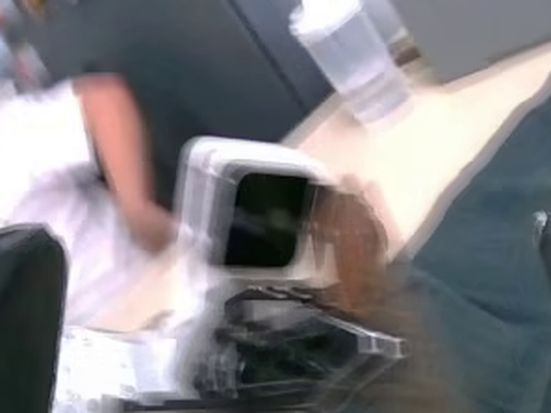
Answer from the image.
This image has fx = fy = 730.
<question>What's the distance from my viewpoint to pixel 47,387 in mm?</question>
<answer>approx. 87 mm</answer>
<question>what is distance of pixel 34,145 to the camera
Report lengths in mm.</question>
<answer>approx. 996 mm</answer>
<question>Give the depth of pixel 217,213 relative to the camera. Report lengths in mm.</question>
<answer>approx. 264 mm</answer>
<question>Where along the depth axis is pixel 136,289, counting from the camera in mm?</question>
<answer>approx. 937 mm</answer>
<question>From pixel 34,145, how far is pixel 217,213 in mm?</question>
<answer>approx. 801 mm</answer>
<question>I'd like the distance from the camera to pixel 542,67. Report lengths in mm.</question>
<answer>approx. 675 mm</answer>
<question>For the log: distance between pixel 47,387 and pixel 542,67 in mm?</question>
<answer>approx. 666 mm</answer>
<question>Between pixel 284,169 and pixel 136,289, what's the distance in mm?</question>
<answer>approx. 707 mm</answer>
